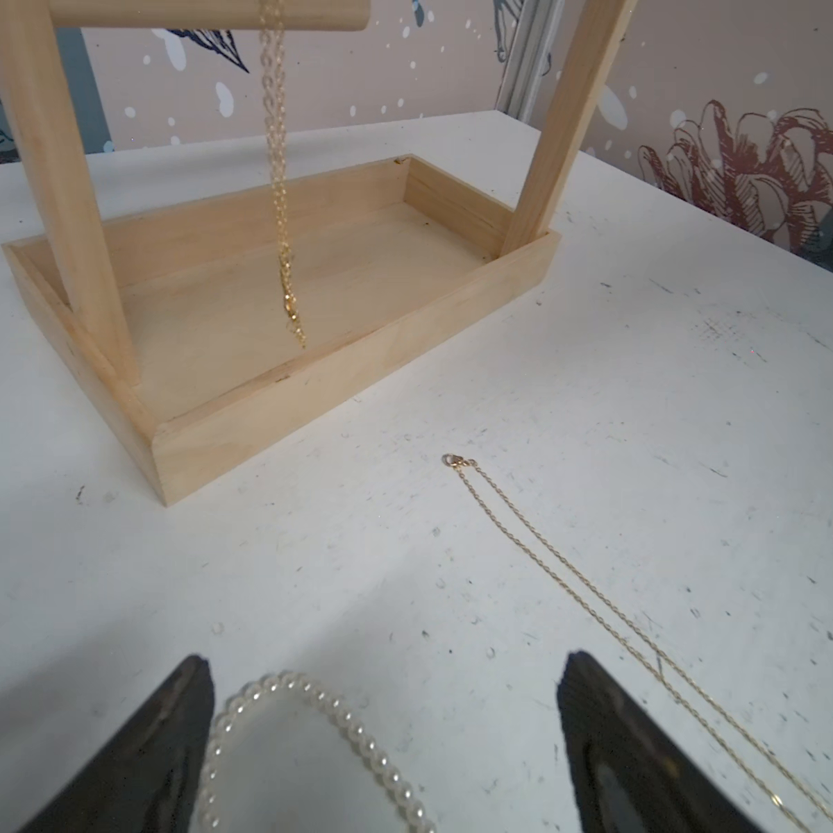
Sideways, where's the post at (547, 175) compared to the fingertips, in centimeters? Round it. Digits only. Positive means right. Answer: 11
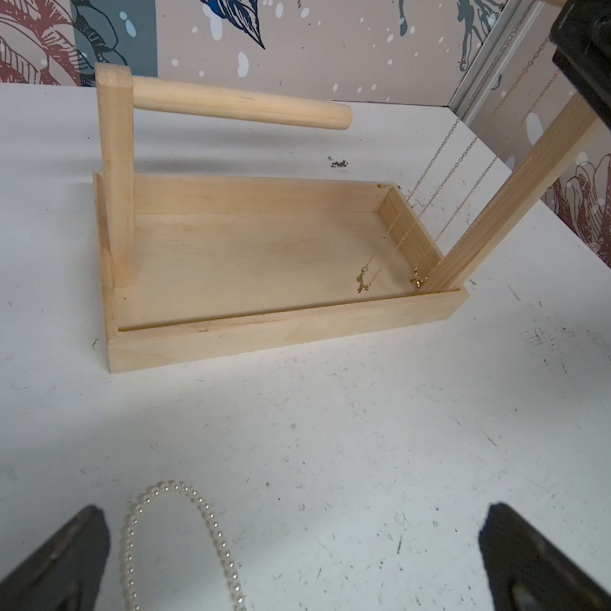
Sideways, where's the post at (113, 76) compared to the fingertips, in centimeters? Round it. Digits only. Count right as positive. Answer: -9
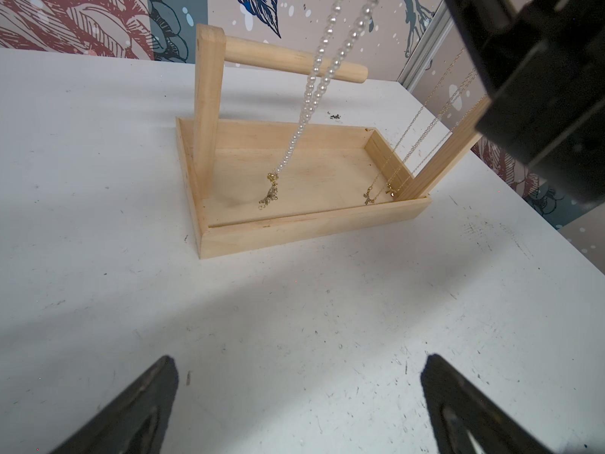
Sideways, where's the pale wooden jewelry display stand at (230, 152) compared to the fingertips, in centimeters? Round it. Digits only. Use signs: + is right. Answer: -9
